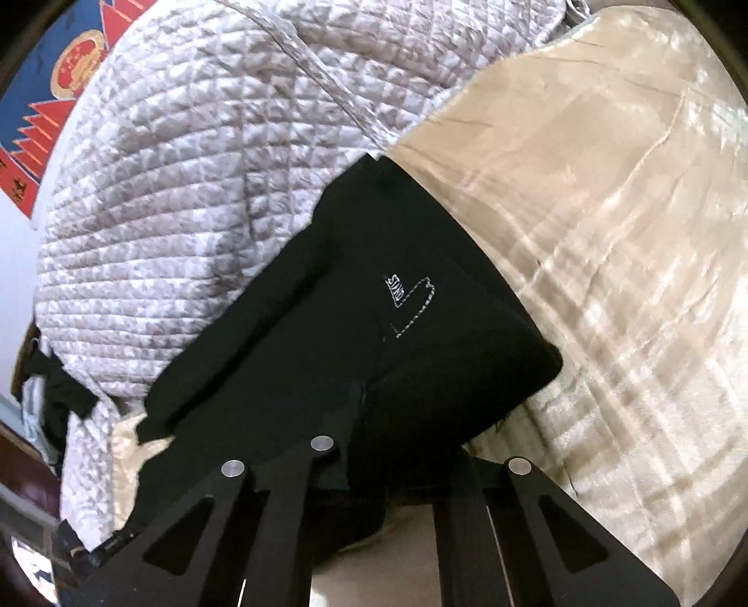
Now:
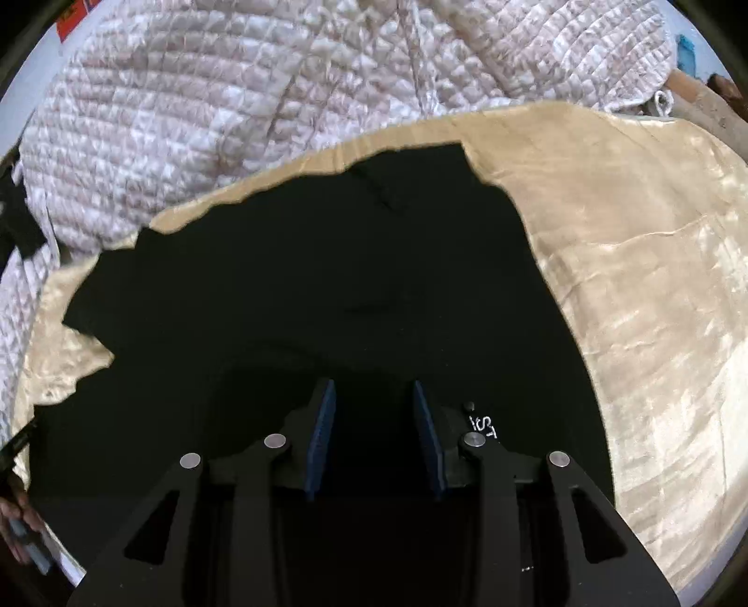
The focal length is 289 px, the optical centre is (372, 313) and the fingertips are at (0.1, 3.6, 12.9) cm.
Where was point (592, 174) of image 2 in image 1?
[558, 123]
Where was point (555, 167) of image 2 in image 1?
[520, 137]
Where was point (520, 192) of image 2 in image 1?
[495, 189]
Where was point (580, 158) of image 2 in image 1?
[539, 112]
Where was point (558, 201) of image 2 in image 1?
[538, 176]
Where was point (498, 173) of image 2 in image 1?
[467, 178]
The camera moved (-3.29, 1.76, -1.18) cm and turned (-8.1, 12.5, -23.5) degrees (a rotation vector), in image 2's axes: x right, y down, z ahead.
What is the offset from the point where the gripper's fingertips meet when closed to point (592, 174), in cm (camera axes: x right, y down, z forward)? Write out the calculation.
Match in image 1: (558, 123)
Lens distortion: too large to triangulate
Estimated depth ≈ 16.9 cm
Right of the camera ≈ 18.6 cm
Down from the camera ≈ -11.8 cm
From the fingertips = (right, down, depth) - fingertips = (18.6, -11.8, 16.9) - (0.1, 3.6, 12.9) = (18.5, -15.4, 4.0) cm
Would closing now pinch that exact spot? no
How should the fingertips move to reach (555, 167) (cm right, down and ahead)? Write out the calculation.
Match in image 1: (520, 137)
Lens distortion: too large to triangulate
Estimated depth ≈ 18.2 cm
Right of the camera ≈ 15.4 cm
Down from the camera ≈ -12.3 cm
From the fingertips = (right, down, depth) - fingertips = (15.4, -12.3, 18.2) - (0.1, 3.6, 12.9) = (15.3, -15.9, 5.3) cm
Would closing now pinch that exact spot? no
